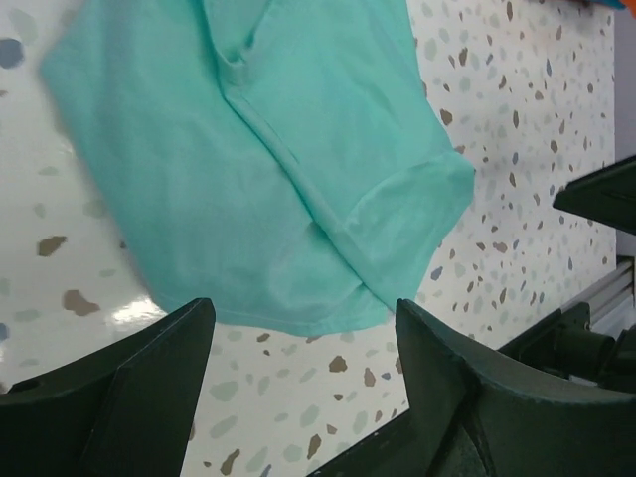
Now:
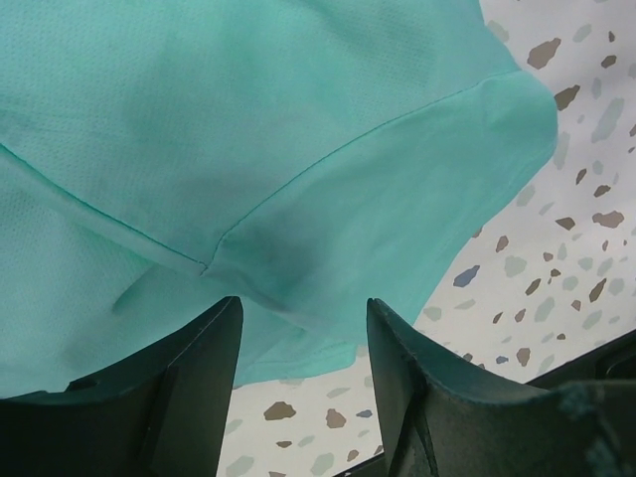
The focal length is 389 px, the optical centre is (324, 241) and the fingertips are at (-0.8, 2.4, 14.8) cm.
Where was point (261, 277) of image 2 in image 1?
[358, 241]
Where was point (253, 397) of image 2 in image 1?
[324, 348]
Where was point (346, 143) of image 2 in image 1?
[394, 172]
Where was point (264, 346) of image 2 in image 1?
[337, 301]
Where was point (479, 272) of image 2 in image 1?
[443, 272]
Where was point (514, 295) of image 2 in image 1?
[461, 292]
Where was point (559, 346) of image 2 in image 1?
[489, 335]
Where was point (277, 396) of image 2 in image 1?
[338, 349]
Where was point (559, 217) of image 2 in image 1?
[477, 241]
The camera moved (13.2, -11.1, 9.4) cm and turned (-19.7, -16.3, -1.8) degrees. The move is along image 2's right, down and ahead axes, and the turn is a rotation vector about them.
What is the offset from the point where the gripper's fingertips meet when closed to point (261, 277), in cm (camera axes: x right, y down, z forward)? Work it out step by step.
In image 1: (358, 241)
Lens distortion: small
Without the rotation = (358, 241) rotated by (19.7, 16.3, 1.8) degrees = (485, 99)
Shift in x = 485 - 261 = 224 px
Pixels from centre = 485 - 324 = 161 px
Depth = (focal length * move right - pixels from centre * move ahead) / shift = (389 * 13.2 - 161 * 9.4) / 224 = (5134.8 - 1513.4) / 224 = 3621.4 / 224 = 16.2 cm
Right of the camera = (x - centre x) * depth / focal length = (261 - 324) * 16.2 / 389 = -2.6 cm
Down from the camera = (y - centre y) * depth / focal length = (277 - 241) * 16.2 / 389 = 1.5 cm
From the fingertips = (right, down, depth) - fingertips = (-2.6, 1.5, 16.2) - (-0.8, 2.4, 14.8) = (-1.8, -0.9, 1.4) cm
Between the fingers? no
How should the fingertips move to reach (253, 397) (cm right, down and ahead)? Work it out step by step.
In image 1: (324, 348)
Lens distortion: small
Without the rotation = (324, 348) rotated by (19.7, 16.3, 1.8) degrees = (436, 214)
Shift in x = 436 - 253 = 183 px
Pixels from centre = 436 - 324 = 112 px
Depth = (focal length * move right - pixels from centre * move ahead) / shift = (389 * 13.2 - 112 * 9.4) / 183 = (5134.8 - 1052.8) / 183 = 4082 / 183 = 22.3 cm
Right of the camera = (x - centre x) * depth / focal length = (253 - 324) * 22.3 / 389 = -4.1 cm
Down from the camera = (y - centre y) * depth / focal length = (397 - 241) * 22.3 / 389 = 8.9 cm
From the fingertips = (right, down, depth) - fingertips = (-4.1, 8.9, 22.3) - (-0.8, 2.4, 14.8) = (-3.3, 6.5, 7.5) cm
Between the fingers? no
